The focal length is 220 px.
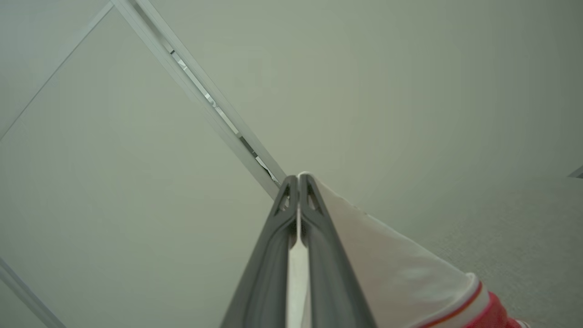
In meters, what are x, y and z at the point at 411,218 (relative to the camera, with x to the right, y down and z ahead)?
(0.337, 0.163, 0.633)

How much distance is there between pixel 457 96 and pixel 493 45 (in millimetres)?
142

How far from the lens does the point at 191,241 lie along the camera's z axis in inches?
26.87

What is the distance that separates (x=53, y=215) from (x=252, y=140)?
2.239 feet

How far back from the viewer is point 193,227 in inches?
26.58

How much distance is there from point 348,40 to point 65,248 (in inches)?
41.81

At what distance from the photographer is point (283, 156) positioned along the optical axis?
627 mm

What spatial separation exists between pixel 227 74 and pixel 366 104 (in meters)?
0.372

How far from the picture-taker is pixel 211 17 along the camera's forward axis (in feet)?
1.847

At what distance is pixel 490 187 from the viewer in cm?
57.9

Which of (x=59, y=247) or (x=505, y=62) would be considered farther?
(x=59, y=247)

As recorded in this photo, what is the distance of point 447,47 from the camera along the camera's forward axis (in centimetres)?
54.4

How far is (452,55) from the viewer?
0.546 meters

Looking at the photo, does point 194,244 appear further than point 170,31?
Yes

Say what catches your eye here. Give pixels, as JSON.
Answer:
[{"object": "white sleeve", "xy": [387, 264]}]

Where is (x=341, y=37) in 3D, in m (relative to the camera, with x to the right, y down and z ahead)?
(0.123, -0.310, 0.559)

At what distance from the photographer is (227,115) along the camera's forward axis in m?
0.611
